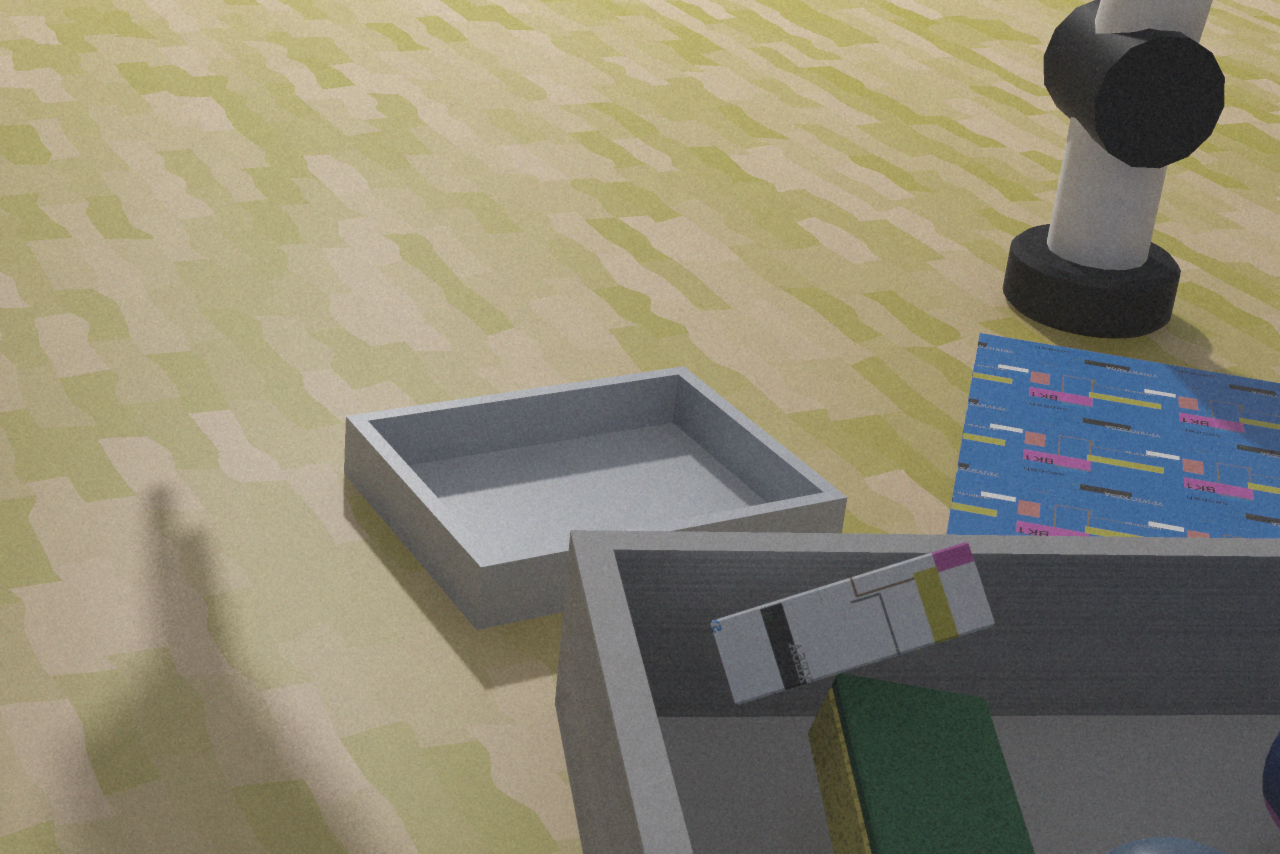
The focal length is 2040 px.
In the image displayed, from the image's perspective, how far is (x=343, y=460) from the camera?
0.933 meters

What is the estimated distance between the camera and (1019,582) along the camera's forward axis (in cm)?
76.2

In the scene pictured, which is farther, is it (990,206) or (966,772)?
(990,206)

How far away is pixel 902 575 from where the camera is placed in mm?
646

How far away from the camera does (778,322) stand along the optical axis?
1128mm

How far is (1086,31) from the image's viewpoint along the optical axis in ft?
3.694

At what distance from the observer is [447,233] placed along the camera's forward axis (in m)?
1.202

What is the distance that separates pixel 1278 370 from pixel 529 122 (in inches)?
21.23

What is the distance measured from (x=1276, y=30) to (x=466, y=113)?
2.751 ft

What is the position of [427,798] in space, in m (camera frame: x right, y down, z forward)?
(-0.074, 0.130, 0.712)

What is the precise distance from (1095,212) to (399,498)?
473 millimetres

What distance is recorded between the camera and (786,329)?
1120 millimetres

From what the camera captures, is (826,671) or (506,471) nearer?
(826,671)

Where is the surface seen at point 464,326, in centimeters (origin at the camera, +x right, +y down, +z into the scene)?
(-9.3, -5.3, 108.2)

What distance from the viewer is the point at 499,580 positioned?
80.9 cm

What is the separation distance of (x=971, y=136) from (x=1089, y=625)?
75.7cm

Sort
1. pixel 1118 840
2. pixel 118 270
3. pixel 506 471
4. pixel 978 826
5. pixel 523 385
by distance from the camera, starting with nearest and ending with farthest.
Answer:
pixel 978 826 → pixel 1118 840 → pixel 506 471 → pixel 523 385 → pixel 118 270
